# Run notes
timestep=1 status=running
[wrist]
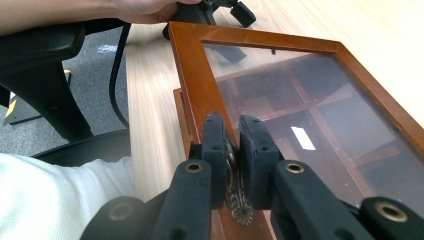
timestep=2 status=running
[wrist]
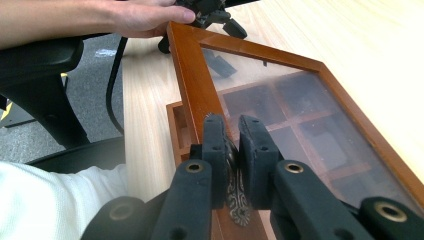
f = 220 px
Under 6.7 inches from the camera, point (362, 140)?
no
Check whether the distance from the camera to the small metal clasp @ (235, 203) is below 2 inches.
no
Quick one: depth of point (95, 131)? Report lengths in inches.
around 44 inches
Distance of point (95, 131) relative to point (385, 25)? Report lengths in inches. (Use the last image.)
around 47 inches
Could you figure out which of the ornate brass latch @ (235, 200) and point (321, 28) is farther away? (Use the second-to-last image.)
point (321, 28)
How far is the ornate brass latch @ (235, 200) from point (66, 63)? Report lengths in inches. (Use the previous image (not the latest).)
around 66 inches
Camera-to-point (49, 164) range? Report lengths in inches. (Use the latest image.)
around 18 inches
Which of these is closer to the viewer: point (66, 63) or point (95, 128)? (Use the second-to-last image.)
point (95, 128)
